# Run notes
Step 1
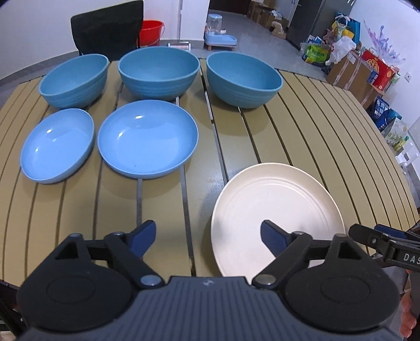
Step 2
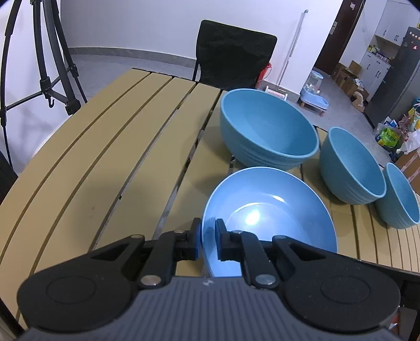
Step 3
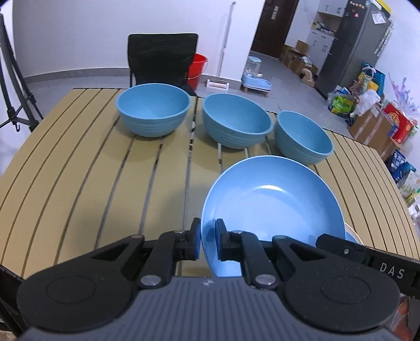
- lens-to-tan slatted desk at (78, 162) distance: 12.4 inches
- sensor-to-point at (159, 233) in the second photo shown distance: 8.1 inches
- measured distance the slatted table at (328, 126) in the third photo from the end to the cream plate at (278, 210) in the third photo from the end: 11.3 inches
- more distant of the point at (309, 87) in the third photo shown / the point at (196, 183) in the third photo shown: the point at (309, 87) in the third photo shown
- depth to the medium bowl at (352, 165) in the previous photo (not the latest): 12.3 inches
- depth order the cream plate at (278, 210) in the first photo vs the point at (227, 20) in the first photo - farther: the point at (227, 20) in the first photo
